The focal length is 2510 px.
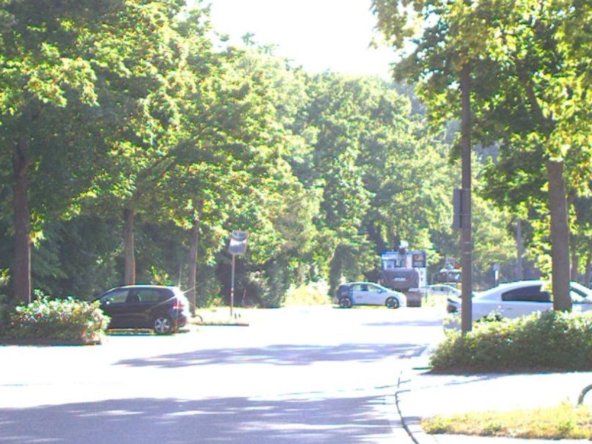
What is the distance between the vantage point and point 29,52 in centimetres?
5109

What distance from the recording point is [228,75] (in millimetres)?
79980

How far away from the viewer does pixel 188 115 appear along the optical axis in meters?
66.3

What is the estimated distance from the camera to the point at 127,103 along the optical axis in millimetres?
60757

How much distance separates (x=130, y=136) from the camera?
224 ft
